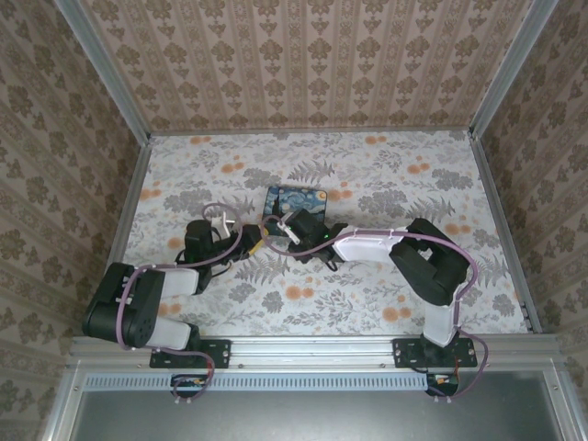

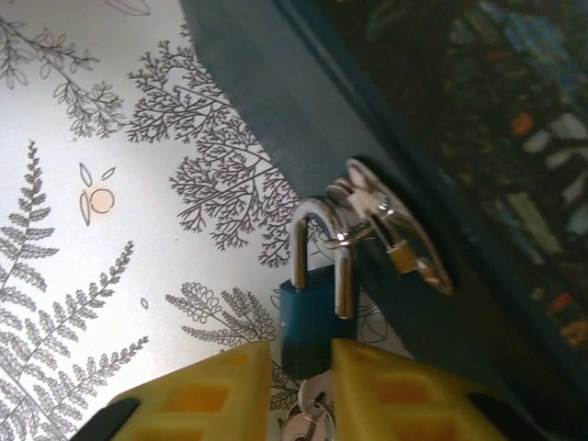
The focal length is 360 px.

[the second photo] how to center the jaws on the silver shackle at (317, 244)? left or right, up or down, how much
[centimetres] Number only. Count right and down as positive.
+0.5, -1.8
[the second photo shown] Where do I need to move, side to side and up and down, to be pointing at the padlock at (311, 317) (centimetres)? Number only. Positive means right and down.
+0.3, -1.2
